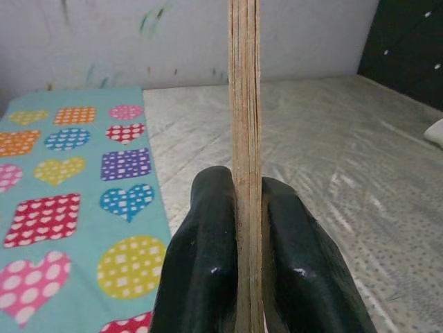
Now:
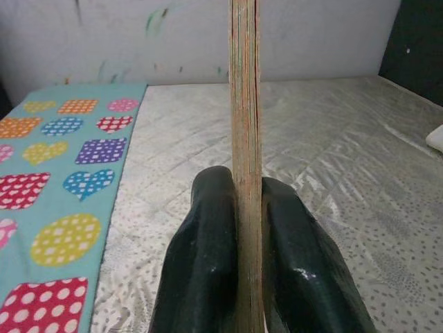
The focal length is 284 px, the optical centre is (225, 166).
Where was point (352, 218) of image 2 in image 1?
[397, 212]
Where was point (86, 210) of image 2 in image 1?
[140, 231]
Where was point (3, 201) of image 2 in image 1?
[38, 231]
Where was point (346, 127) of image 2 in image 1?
[351, 125]
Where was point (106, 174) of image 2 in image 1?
[143, 189]
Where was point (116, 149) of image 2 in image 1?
[141, 161]
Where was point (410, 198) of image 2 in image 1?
[433, 189]
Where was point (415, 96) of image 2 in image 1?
[395, 93]
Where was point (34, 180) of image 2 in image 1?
[64, 202]
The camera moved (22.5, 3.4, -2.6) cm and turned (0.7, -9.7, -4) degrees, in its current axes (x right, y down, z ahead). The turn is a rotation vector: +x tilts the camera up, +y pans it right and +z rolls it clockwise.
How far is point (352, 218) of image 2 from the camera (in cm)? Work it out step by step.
In image 1: (397, 212)
Lens distortion: small
With the camera's turn undone = (397, 212) rotated by (-0.7, 9.7, 4) degrees = (467, 237)
Parallax in x = 467 - 352 = 115 px
Pixels from centre = 467 - 225 = 242 px
Depth = (focal length × move right - pixels from centre × move ahead) / parallax = (284 × 22.5 - 242 × (-2.6)) / 115 = (6390 - (-629.2)) / 115 = 7019.2 / 115 = 61.0 cm
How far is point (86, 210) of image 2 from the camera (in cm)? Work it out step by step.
In image 1: (140, 231)
Lens distortion: small
With the camera's turn undone = (140, 231) rotated by (-0.7, 9.7, 4) degrees = (186, 228)
Parallax in x = 186 - 86 = 100 px
Pixels from centre = 186 - 225 = -39 px
Depth = (focal length × move right - pixels from centre × move ahead) / parallax = (284 × 22.5 - (-39) × (-2.6)) / 100 = (6390 - 101.4) / 100 = 6288.6 / 100 = 62.9 cm
